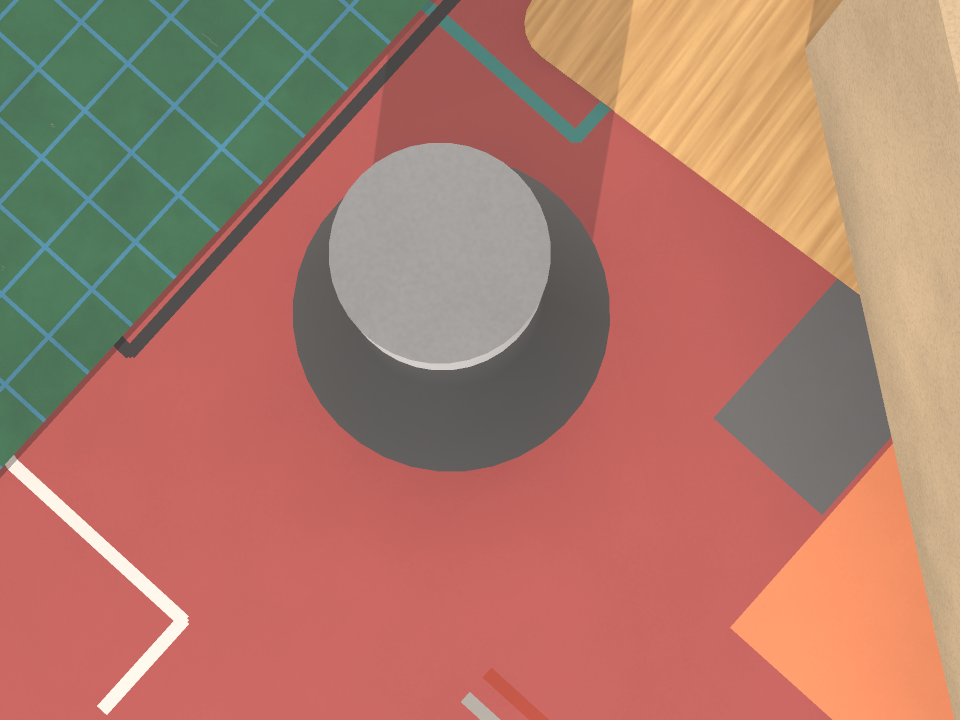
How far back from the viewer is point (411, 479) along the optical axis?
18.13 inches

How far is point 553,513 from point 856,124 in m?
0.128

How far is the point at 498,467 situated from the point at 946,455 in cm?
11.8

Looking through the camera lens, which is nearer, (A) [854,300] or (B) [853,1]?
(B) [853,1]

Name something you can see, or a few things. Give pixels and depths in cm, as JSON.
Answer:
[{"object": "bottle", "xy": [447, 305], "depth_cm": 23.1}]

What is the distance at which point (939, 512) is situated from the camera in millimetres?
427

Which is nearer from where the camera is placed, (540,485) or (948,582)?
(948,582)

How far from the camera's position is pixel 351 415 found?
31.5 cm

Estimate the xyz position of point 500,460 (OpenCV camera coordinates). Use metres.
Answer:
(0.004, 0.019, 0.321)

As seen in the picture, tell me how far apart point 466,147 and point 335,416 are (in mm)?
100

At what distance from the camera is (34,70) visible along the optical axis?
4.404 ft

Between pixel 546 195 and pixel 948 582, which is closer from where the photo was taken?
pixel 546 195

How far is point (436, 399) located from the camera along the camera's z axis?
29.0 centimetres

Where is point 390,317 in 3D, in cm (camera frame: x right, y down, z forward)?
(-1.2, -0.6, 23.1)

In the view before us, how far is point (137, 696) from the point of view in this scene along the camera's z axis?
1.500 feet

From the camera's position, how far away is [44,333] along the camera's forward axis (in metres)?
1.330

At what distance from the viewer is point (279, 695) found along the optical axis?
1.500 feet
